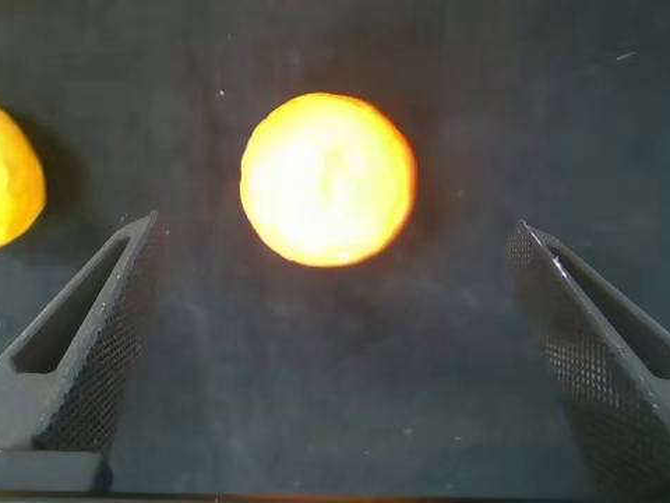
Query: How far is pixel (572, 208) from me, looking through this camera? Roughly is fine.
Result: Its depth is about 0.24 m.
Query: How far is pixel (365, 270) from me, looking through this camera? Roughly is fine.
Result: Its depth is about 0.24 m.
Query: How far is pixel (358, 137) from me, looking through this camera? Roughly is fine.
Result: Its depth is about 0.16 m.
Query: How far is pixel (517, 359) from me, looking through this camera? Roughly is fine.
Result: Its depth is about 0.26 m.
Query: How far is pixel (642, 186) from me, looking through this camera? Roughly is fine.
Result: Its depth is about 0.24 m.
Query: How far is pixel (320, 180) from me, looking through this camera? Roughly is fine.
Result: Its depth is about 0.16 m.
